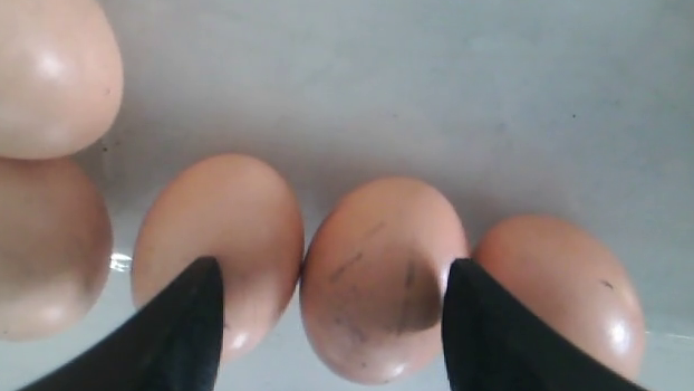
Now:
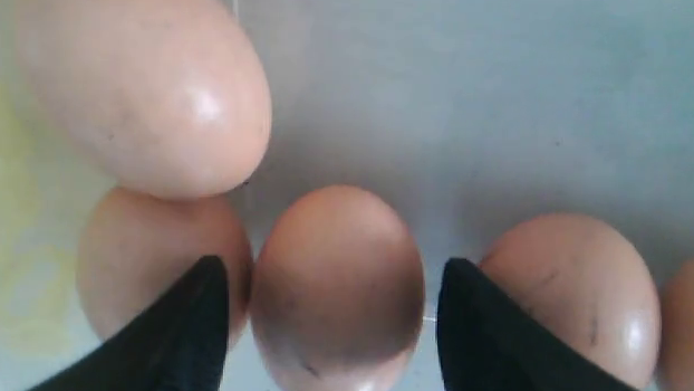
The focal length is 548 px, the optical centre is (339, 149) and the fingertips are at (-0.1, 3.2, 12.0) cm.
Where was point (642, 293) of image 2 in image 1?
[452, 239]
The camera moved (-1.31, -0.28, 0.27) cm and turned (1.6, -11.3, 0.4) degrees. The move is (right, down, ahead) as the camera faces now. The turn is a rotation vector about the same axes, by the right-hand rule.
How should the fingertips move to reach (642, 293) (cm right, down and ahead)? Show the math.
In image 1: (452, 239)
Lens distortion: small
Without the rotation = (452, 239) rotated by (-1.6, 11.3, -0.4) degrees = (573, 260)
Parallax in x = 573 - 642 = -69 px
Pixels from centre = 573 - 339 = 234 px
Depth = (focal length * move right - pixels from centre * move ahead) / parallax = (548 * (-1.31) - 234 * 0.27) / (-69) = (-717.88 - 63.18) / (-69) = -781.06 / (-69) = 11.3 cm
Right of the camera ~ 6.1 cm
Down from the camera ~ 2.9 cm
Offset = (right, down, depth) - fingertips = (6.1, 2.9, 11.3) - (-0.1, 3.2, 12.0) = (6.2, -0.3, -0.7) cm
Would the fingertips close on that exact spot? no
